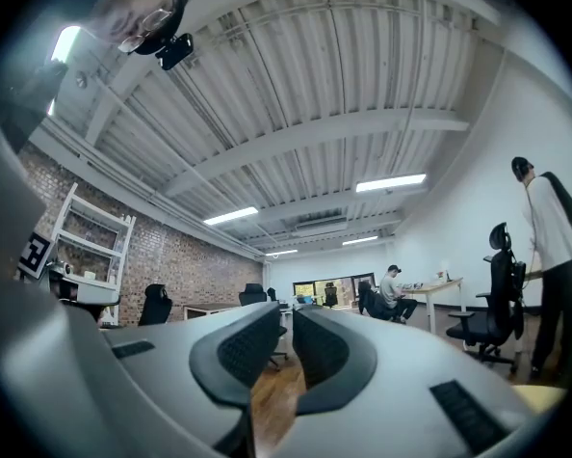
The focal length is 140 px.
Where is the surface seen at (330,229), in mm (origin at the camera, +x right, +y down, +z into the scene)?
(1227, -1, 3884)

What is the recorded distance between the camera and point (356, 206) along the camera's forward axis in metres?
3.603

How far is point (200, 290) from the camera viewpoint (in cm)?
306.5

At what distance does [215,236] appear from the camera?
3.922 metres

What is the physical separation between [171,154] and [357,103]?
105.03 inches

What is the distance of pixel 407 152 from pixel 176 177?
4060 millimetres

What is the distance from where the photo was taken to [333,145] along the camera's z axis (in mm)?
1913

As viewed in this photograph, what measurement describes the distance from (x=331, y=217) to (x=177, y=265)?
150.39 inches

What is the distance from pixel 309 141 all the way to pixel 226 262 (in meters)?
4.024

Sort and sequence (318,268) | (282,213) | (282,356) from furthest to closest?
1. (318,268)
2. (282,213)
3. (282,356)

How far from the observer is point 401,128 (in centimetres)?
130.9

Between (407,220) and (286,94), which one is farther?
(407,220)

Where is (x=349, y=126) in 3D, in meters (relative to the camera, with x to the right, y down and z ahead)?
(0.729, -1.186, 1.408)

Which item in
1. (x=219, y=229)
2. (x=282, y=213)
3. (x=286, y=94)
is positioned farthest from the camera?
(x=219, y=229)

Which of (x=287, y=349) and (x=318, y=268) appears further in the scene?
(x=318, y=268)

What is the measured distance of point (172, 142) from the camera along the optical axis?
1575mm

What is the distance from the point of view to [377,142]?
181.4cm

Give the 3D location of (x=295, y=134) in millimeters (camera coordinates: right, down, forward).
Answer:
(110, -1146, 1587)

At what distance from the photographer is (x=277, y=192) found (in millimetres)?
2904

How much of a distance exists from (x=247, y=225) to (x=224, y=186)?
1705 mm

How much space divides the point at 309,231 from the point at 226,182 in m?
2.445

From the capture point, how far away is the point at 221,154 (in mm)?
1885

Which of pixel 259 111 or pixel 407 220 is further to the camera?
pixel 407 220
